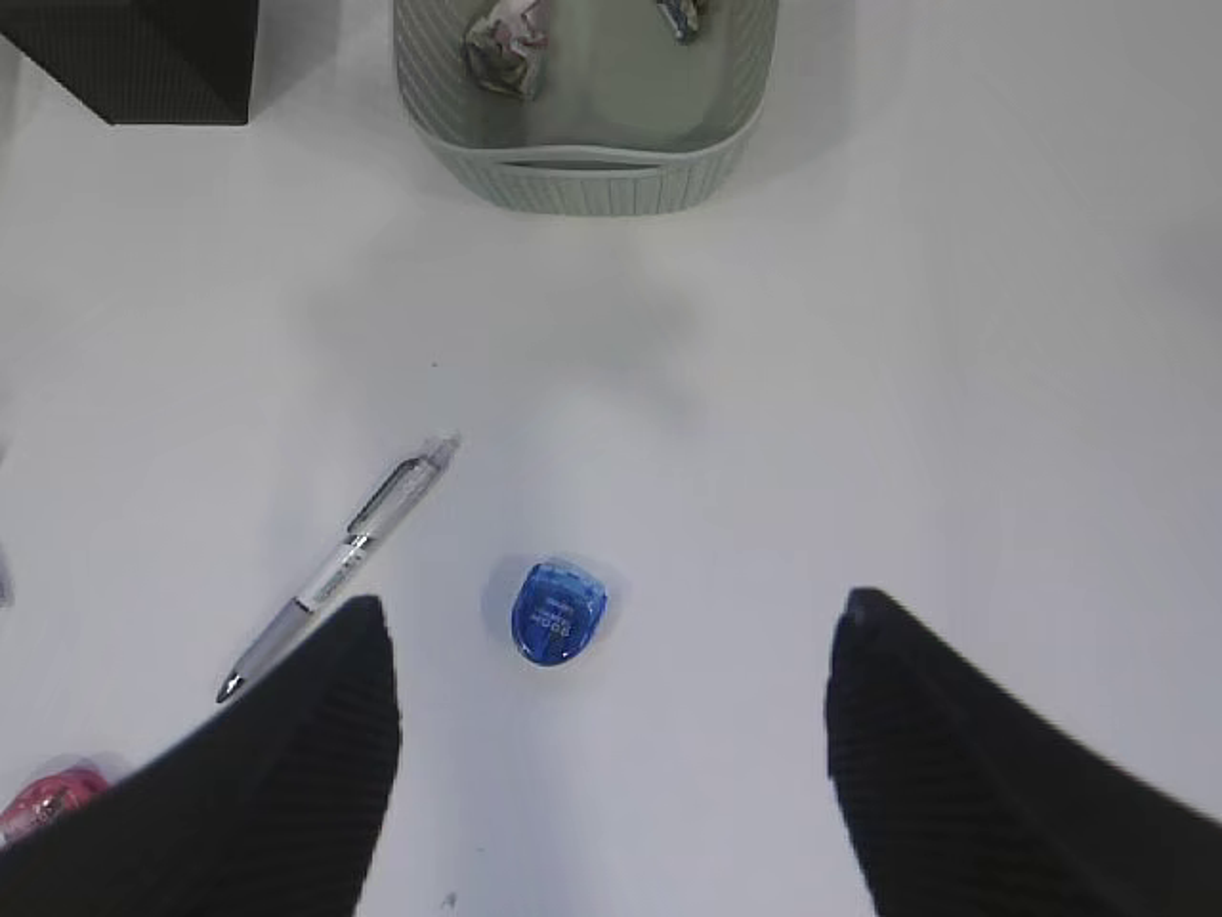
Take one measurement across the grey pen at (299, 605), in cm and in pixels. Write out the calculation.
Physical size ≈ 15.3 cm
Edge pixels: (216, 701), (448, 438)
Size in pixels = √((448 − 216)² + (701 − 438)²) = 351 px
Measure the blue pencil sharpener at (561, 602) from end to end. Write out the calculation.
Physical size ≈ 4.5 cm
Edge pixels: (533, 659), (579, 567)
Size in pixels = √((579 − 533)² + (659 − 567)²) = 103 px
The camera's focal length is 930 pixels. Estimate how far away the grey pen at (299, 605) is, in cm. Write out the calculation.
Depth = focal length × physical size / size in pixels = 930 × 15.3 / 351 = 40.5 cm
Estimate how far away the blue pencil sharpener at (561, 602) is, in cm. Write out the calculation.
Depth = focal length × physical size / size in pixels = 930 × 4.5 / 103 = 40.6 cm
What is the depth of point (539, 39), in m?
0.452
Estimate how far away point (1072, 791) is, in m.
0.074
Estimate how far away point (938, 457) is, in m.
0.421
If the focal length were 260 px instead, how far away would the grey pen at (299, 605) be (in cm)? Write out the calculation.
Depth = focal length × physical size / size in pixels = 260 × 15.3 / 351 = 11.3 cm
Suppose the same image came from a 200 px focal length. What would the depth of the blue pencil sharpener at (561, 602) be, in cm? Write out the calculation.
Depth = focal length × physical size / size in pixels = 200 × 4.5 / 103 = 8.7 cm
